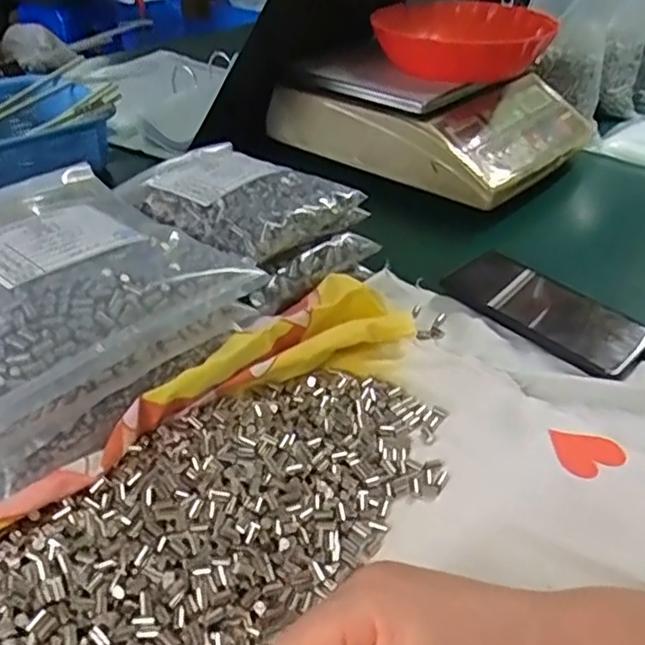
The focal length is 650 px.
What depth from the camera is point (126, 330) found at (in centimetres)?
37.9

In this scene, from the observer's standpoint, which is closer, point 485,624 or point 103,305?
point 485,624

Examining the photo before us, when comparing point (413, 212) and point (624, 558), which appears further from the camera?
point (413, 212)

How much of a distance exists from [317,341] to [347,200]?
0.132 metres

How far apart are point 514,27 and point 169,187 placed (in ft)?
1.696

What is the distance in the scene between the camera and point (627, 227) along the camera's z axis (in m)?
0.832

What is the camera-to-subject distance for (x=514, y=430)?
438 mm

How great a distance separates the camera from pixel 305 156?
79.5 centimetres

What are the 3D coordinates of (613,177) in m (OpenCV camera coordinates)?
(0.368, -0.184, 0.823)

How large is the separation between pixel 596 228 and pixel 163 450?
2.229ft

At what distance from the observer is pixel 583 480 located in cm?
40.3

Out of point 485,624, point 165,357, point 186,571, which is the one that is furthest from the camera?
point 165,357

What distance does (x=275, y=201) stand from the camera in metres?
0.501

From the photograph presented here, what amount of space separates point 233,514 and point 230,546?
0.71 inches

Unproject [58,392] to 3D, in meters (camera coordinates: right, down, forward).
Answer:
(-0.146, 0.039, 0.360)

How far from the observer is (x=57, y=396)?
36.0 cm

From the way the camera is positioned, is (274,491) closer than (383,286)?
Yes

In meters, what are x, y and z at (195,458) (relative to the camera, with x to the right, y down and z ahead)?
(-0.076, 0.082, 0.390)

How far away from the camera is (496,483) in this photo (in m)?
0.401

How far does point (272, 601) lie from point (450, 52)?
0.601 meters

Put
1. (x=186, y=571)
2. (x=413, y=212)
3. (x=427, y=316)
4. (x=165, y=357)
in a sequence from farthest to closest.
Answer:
(x=413, y=212) > (x=427, y=316) > (x=165, y=357) > (x=186, y=571)

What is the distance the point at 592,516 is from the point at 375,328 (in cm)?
19.2

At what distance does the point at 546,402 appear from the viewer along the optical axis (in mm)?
453
